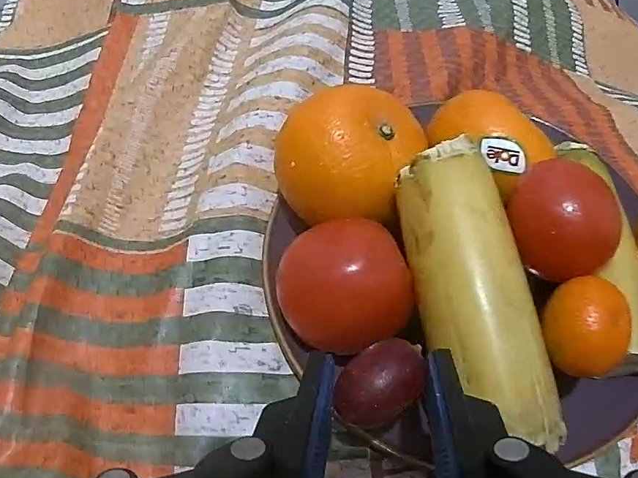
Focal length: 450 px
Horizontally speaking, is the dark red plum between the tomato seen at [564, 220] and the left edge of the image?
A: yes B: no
A: yes
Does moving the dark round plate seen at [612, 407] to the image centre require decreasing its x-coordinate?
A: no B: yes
B: yes
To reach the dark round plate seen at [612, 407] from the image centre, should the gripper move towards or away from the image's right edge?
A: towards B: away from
A: towards
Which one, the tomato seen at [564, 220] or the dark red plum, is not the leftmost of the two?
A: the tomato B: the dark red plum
A: the tomato
